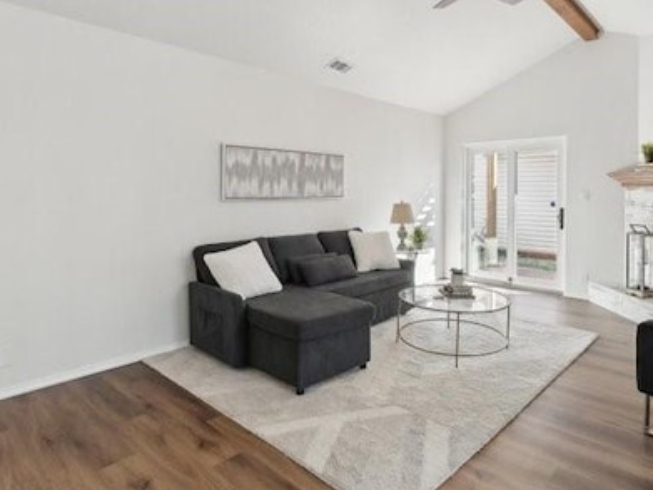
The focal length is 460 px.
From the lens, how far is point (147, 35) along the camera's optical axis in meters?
3.64

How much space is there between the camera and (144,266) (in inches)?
154

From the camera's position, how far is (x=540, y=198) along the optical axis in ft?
19.2

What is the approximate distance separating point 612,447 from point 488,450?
0.67m

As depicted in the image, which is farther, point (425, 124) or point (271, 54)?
point (425, 124)

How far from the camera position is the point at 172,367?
376 centimetres

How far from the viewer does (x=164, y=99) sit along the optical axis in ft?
12.6

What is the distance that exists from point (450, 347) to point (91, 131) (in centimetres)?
332

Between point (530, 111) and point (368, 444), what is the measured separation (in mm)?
4886

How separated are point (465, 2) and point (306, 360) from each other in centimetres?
340

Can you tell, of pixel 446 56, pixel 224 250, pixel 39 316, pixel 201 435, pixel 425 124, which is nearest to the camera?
pixel 201 435

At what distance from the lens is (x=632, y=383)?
3.17m

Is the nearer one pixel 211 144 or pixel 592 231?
pixel 211 144

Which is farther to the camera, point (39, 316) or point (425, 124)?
point (425, 124)

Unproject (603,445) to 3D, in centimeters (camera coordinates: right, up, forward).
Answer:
(151, -107, 248)

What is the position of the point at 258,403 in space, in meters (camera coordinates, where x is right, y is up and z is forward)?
(-0.41, -0.98, 3.11)

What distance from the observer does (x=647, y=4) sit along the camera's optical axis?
3.64 meters

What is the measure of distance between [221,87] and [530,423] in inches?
142

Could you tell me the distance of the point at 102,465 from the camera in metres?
2.56

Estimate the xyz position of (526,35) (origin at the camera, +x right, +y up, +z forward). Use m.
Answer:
(2.31, 2.41, 4.79)

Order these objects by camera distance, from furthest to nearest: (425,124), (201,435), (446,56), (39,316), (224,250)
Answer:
(425,124) > (446,56) > (224,250) > (39,316) > (201,435)

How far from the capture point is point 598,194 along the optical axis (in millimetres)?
5154

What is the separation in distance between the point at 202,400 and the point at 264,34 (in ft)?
9.56
